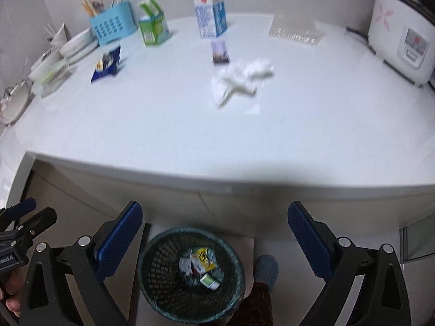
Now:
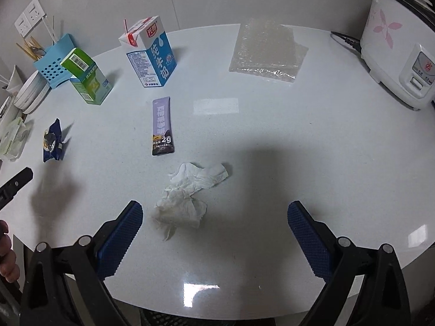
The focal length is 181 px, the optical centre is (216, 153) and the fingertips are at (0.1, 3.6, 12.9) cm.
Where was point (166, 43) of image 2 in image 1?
[223, 10]
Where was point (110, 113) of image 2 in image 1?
[168, 50]
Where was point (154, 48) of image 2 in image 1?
[216, 8]
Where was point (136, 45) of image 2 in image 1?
[206, 1]
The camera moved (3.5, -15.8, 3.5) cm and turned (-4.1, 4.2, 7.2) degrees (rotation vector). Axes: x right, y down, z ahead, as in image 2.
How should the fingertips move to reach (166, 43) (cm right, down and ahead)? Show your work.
In image 1: (223, 10)
Lens distortion: too large to triangulate
Depth ≈ 25.3 cm
Right of the camera ≈ -8.3 cm
Down from the camera ≈ -18.3 cm
Offset = (right, down, depth) − fingertips = (-8.3, -18.3, 25.3) − (0.1, 3.6, 12.9) = (-8.4, -21.9, 12.4) cm
Would closing now pinch that exact spot? no
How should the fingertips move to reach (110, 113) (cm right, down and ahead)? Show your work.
In image 1: (168, 50)
Lens distortion: too large to triangulate
Depth ≈ 26.9 cm
Right of the camera ≈ -18.5 cm
Down from the camera ≈ -7.0 cm
Offset = (right, down, depth) − fingertips = (-18.5, -7.0, 26.9) − (0.1, 3.6, 12.9) = (-18.6, -10.6, 14.0) cm
Would closing now pinch that exact spot? no
